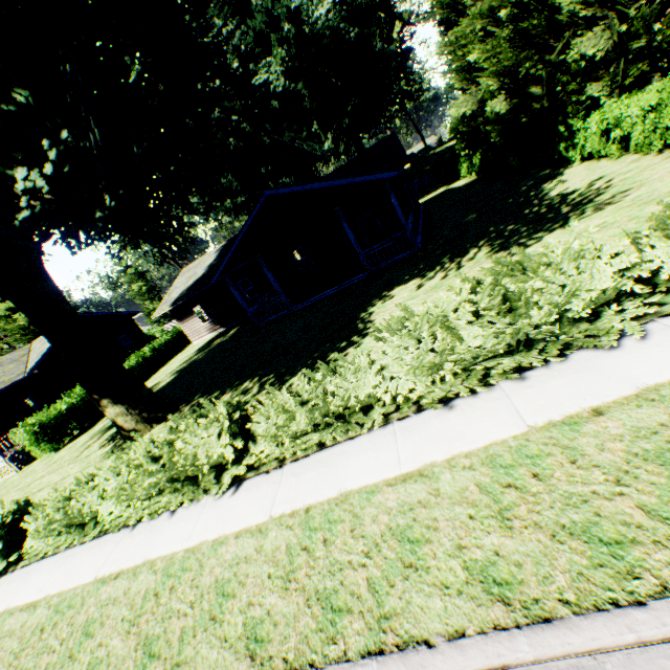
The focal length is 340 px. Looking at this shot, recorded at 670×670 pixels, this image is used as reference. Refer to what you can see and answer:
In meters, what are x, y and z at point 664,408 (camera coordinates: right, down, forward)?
(3.51, 0.79, 3.57)

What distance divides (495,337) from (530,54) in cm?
2327

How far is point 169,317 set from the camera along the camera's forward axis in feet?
214

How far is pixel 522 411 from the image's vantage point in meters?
4.50

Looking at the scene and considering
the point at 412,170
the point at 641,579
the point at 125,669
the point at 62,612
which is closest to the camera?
the point at 641,579

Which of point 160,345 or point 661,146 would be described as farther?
point 160,345

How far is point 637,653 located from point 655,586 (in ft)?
1.55

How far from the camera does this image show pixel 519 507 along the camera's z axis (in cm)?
347

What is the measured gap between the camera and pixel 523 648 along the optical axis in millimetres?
2564

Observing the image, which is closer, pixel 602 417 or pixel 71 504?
pixel 602 417

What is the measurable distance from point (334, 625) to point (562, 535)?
7.85ft

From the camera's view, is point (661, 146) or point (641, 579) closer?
point (641, 579)

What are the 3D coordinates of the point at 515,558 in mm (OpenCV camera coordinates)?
(1670, 2067, 3098)

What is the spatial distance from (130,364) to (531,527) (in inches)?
1083

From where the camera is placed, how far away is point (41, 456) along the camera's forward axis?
2014 centimetres

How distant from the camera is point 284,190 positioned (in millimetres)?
15352

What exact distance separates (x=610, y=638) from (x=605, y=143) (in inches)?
653

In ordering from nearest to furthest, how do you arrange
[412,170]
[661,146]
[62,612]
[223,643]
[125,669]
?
[223,643] < [125,669] < [62,612] < [661,146] < [412,170]

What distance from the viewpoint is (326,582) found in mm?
3848

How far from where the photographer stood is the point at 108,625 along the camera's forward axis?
5039 mm

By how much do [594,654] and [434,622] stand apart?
1.16 meters

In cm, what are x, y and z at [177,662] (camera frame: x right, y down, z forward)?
(-186, 385, 395)

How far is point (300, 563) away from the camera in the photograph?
4.23m
